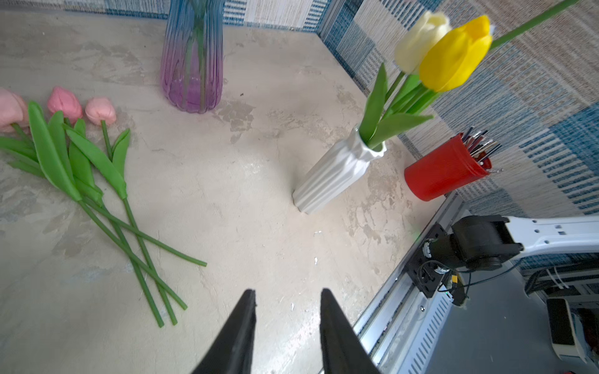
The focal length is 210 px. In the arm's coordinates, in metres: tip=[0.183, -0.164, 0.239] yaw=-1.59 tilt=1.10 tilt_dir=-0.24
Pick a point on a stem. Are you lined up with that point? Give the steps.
Stem: pixel (134, 257)
Spot straight below the gripper: (220, 319)
Offset right in the picture ≈ -0.115 m
Offset up in the picture ≈ 0.060 m
Picture right, in the arm's axes = (cos(yaw), sin(yaw)) = (cos(-1.59), sin(-1.59)) = (-0.019, -1.000)
Picture up, in the arm's axes = (-sin(yaw), cos(yaw)) = (1.000, -0.019)
Move = offset right × picture right + offset up × picture up = -0.115 × (-0.019, -1.000) + 0.060 × (1.000, -0.019) = (0.062, 0.114) m
Target = tip + move = (0.183, -0.164) + (0.062, 0.114) = (0.245, -0.050) m
Length of the move = √(0.062² + 0.114²) = 0.130 m
Lined up (within 0.02 m)? 0.130 ≥ 0.02, so no
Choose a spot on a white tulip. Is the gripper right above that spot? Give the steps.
White tulip: pixel (431, 27)
Spot straight below the gripper: (220, 319)
Offset right in the picture ≈ 0.088 m
Offset up in the picture ≈ 0.171 m
Picture right, in the arm's axes = (cos(yaw), sin(yaw)) = (cos(-1.59), sin(-1.59)) = (-0.019, -1.000)
Picture up, in the arm's axes = (-sin(yaw), cos(yaw)) = (1.000, -0.019)
Move = offset right × picture right + offset up × picture up = 0.088 × (-0.019, -1.000) + 0.171 × (1.000, -0.019) = (0.169, -0.091) m
Target = tip + move = (0.183, -0.164) + (0.169, -0.091) = (0.352, -0.255) m
Length of the move = √(0.169² + (-0.091)²) = 0.192 m
Lined up (within 0.02 m)? 0.192 ≥ 0.02, so no
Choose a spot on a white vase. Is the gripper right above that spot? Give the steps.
White vase: pixel (342, 166)
Spot straight below the gripper: (220, 319)
Offset right in the picture ≈ 0.114 m
Offset up in the picture ≈ 0.164 m
Picture right, in the arm's axes = (cos(yaw), sin(yaw)) = (cos(-1.59), sin(-1.59)) = (-0.019, -1.000)
Picture up, in the arm's axes = (-sin(yaw), cos(yaw)) = (1.000, -0.019)
Move = offset right × picture right + offset up × picture up = 0.114 × (-0.019, -1.000) + 0.164 × (1.000, -0.019) = (0.162, -0.117) m
Target = tip + move = (0.183, -0.164) + (0.162, -0.117) = (0.345, -0.281) m
Length of the move = √(0.162² + (-0.117)²) = 0.200 m
Lined up (within 0.02 m)? 0.200 ≥ 0.02, so no
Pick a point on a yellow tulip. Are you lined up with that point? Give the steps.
Yellow tulip: pixel (452, 60)
Spot straight below the gripper: (220, 319)
Offset right in the picture ≈ 0.091 m
Offset up in the picture ≈ 0.134 m
Picture right, in the arm's axes = (cos(yaw), sin(yaw)) = (cos(-1.59), sin(-1.59)) = (-0.019, -1.000)
Picture up, in the arm's axes = (-sin(yaw), cos(yaw)) = (1.000, -0.019)
Move = offset right × picture right + offset up × picture up = 0.091 × (-0.019, -1.000) + 0.134 × (1.000, -0.019) = (0.132, -0.094) m
Target = tip + move = (0.183, -0.164) + (0.132, -0.094) = (0.315, -0.258) m
Length of the move = √(0.132² + (-0.094)²) = 0.162 m
Lined up (within 0.02 m)? 0.162 ≥ 0.02, so no
